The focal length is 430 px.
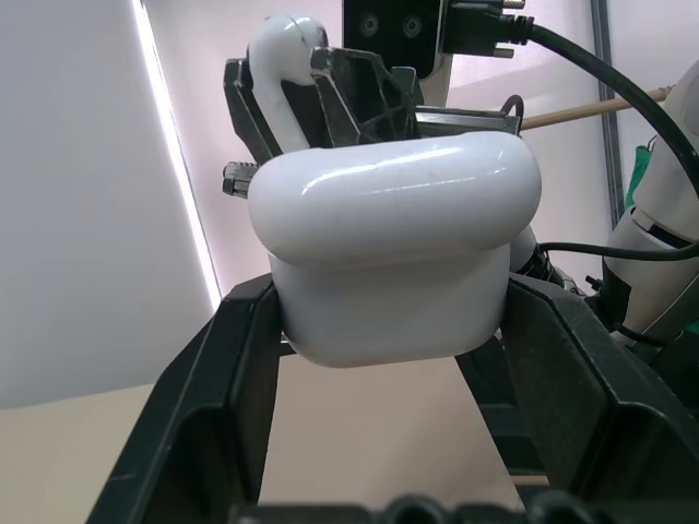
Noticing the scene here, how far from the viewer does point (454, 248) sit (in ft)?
0.250

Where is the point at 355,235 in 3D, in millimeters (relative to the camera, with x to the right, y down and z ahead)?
(1, -5, 72)

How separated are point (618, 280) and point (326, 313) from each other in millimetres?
278

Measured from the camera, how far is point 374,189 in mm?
71

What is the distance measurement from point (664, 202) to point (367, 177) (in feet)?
0.825

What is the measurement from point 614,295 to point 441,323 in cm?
26.8

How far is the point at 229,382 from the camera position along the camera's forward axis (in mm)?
62

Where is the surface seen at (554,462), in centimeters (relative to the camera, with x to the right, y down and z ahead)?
(3.5, 3.4, 7.3)

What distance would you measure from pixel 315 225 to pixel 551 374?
47mm

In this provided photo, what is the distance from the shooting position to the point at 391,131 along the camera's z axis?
106mm

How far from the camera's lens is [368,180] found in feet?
0.234

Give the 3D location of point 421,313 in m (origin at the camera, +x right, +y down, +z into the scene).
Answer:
(0.015, 0.010, 0.089)

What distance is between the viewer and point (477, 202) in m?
0.071

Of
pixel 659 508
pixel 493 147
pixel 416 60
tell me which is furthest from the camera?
pixel 416 60

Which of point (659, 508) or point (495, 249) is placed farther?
point (495, 249)

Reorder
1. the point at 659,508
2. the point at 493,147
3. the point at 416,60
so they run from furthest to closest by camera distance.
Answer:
the point at 416,60, the point at 493,147, the point at 659,508

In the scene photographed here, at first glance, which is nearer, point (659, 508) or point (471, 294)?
point (659, 508)

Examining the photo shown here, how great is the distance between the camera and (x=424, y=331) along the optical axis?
0.091 meters

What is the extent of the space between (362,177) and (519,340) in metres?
0.045

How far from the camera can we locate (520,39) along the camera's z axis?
0.572 ft

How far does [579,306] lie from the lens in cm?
7.4

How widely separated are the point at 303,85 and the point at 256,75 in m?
0.012
